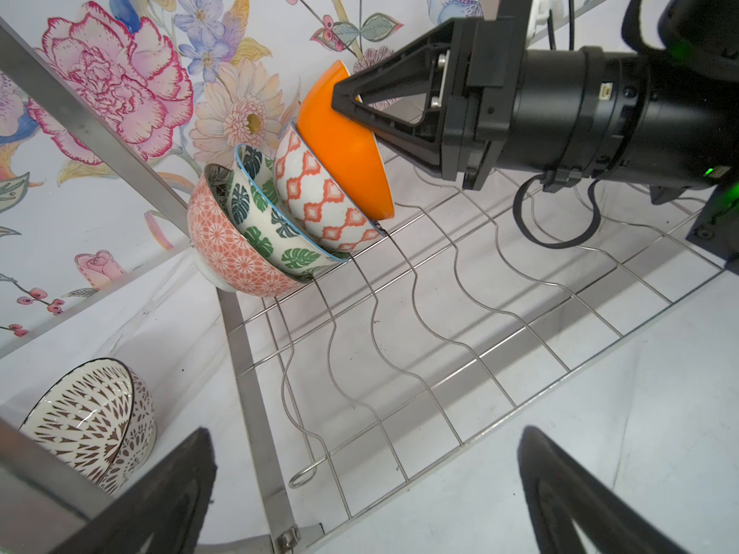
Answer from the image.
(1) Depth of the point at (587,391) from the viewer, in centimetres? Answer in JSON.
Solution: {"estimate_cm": 21.9}
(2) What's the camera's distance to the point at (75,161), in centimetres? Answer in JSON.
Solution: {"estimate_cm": 34.1}
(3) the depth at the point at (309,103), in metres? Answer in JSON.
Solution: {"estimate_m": 0.213}
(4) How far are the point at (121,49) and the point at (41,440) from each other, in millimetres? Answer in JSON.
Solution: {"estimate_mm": 342}
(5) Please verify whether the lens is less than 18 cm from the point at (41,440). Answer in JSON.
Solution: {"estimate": false}
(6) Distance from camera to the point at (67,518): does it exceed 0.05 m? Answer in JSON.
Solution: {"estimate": true}
